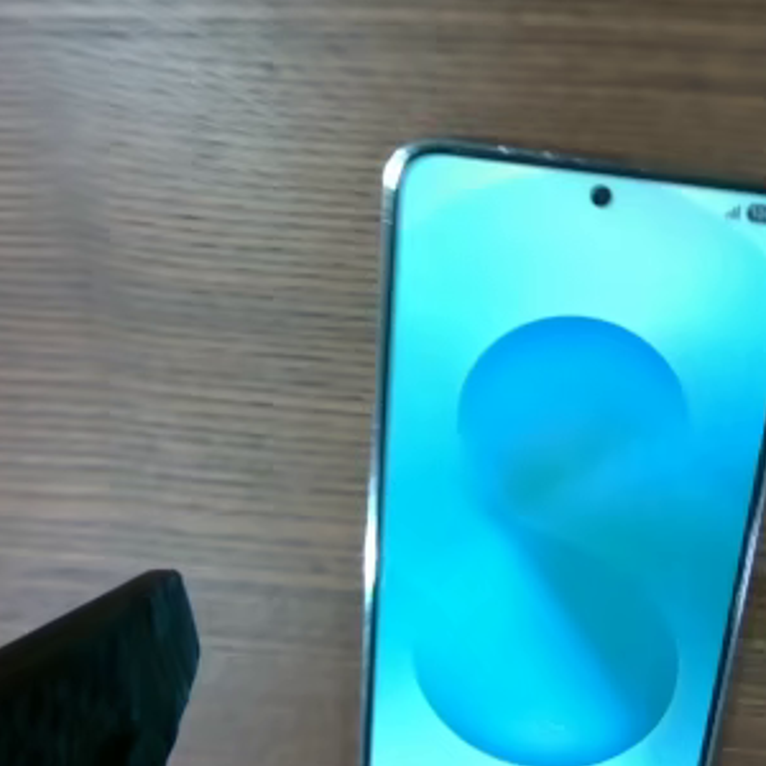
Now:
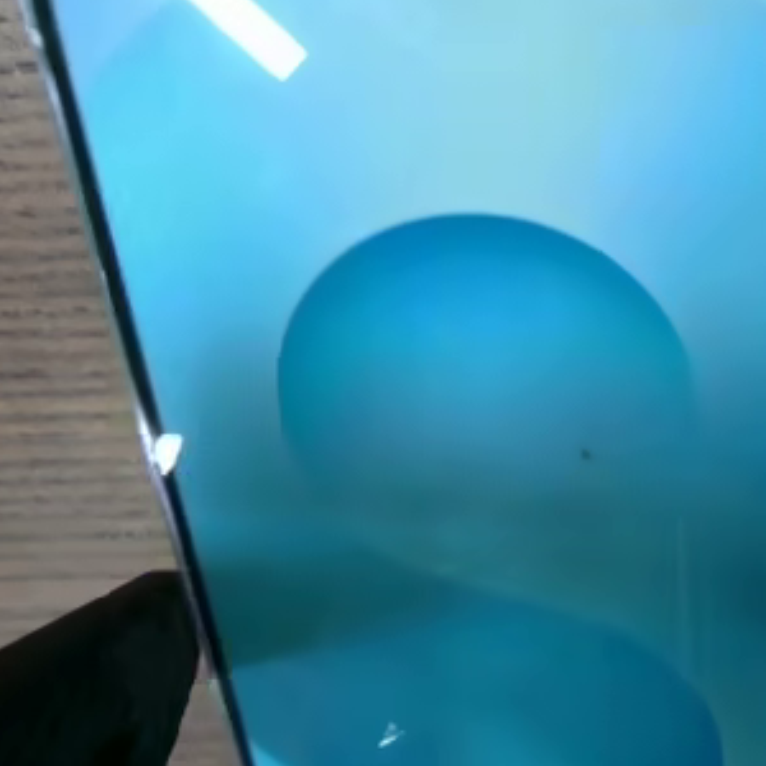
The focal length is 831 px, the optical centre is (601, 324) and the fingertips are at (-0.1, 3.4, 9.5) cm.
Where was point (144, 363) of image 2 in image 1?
[390, 381]
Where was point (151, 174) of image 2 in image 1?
[428, 279]
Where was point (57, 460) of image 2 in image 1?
[318, 439]
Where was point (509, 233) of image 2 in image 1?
[602, 328]
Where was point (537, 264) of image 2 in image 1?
[615, 347]
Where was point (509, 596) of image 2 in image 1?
[558, 540]
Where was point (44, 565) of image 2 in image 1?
[286, 508]
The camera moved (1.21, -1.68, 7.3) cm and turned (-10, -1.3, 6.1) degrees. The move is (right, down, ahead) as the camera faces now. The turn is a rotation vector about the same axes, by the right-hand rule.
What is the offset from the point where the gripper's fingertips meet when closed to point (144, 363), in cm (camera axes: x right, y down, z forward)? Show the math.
Match in image 1: (390, 381)
Lens distortion: small
Corrected for the turn = (390, 381) rotated by (10, 1.3, -6.1) degrees = (409, 257)
Disparity in x = 409 - 144 = 265 px
Pixels from centre = 409 - 601 = -192 px
Depth = (focal length * move right - pixels from centre * move ahead) / disparity = (831 * 1.21 - (-192) * 7.3) / 265 = (1005.51 - (-1401.6)) / 265 = 2407.11 / 265 = 9.1 cm
Right of the camera = (x - centre x) * depth / focal length = (144 - 601) * 9.1 / 831 = -5.0 cm
Down from the camera = (y - centre y) * depth / focal length = (363 - 324) * 9.1 / 831 = 0.4 cm
From the fingertips = (right, down, depth) - fingertips = (-5.0, 0.4, 9.1) - (-0.1, 3.4, 9.5) = (-4.9, -3.0, -0.4) cm
Would the fingertips close on that exact spot? no
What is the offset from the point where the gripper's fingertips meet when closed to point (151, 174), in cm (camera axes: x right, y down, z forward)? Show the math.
Match in image 1: (428, 279)
Lens distortion: small
Corrected for the turn = (428, 279) rotated by (10, 1.3, -6.1) degrees = (432, 150)
Disparity in x = 432 - 151 = 281 px
Pixels from centre = 432 - 601 = -169 px
Depth = (focal length * move right - pixels from centre * move ahead) / disparity = (831 * 1.21 - (-169) * 7.3) / 281 = (1005.51 - (-1233.7)) / 281 = 2239.21 / 281 = 8.0 cm
Right of the camera = (x - centre x) * depth / focal length = (151 - 601) * 8.0 / 831 = -4.3 cm
Down from the camera = (y - centre y) * depth / focal length = (174 - 324) * 8.0 / 831 = -1.4 cm
From the fingertips = (right, down, depth) - fingertips = (-4.3, -1.4, 8.0) - (-0.1, 3.4, 9.5) = (-4.2, -4.8, -1.5) cm
Would the fingertips close on that exact spot? no
